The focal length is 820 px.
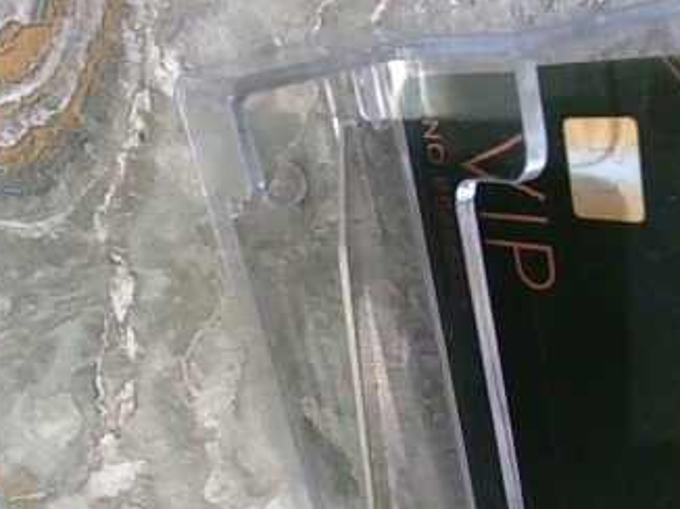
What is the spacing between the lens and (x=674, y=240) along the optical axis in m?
0.077

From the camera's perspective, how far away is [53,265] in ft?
0.400

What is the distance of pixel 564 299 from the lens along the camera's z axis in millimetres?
88

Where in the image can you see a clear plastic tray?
(309,338)

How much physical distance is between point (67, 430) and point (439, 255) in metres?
0.069

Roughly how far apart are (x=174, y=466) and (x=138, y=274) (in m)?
0.034

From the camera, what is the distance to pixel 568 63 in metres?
0.081

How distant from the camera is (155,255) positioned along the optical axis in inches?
4.90

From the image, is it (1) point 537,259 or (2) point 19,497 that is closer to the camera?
(1) point 537,259

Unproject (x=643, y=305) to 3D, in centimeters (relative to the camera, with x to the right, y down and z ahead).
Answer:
(3.1, 0.5, 8.1)

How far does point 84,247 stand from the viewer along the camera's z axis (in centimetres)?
12.2

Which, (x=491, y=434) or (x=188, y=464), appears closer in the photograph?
(x=491, y=434)

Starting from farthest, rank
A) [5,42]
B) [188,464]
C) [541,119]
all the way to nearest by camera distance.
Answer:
1. [188,464]
2. [5,42]
3. [541,119]

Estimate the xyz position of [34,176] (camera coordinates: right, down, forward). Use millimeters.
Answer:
(-43, -11, 118)

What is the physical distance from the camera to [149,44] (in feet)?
0.383

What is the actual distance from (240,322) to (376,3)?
0.174 ft

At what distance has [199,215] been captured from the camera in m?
0.124

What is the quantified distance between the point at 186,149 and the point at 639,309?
0.069 metres
